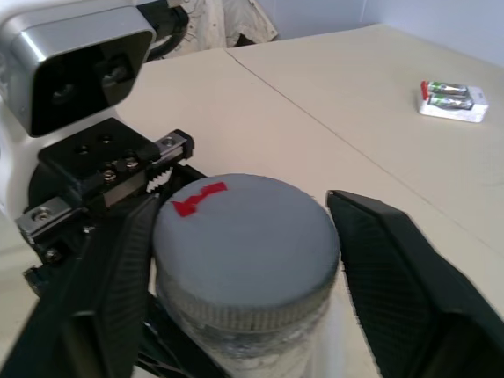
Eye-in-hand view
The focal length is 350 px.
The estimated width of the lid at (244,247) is 5 cm.
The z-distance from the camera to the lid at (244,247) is 8 cm.
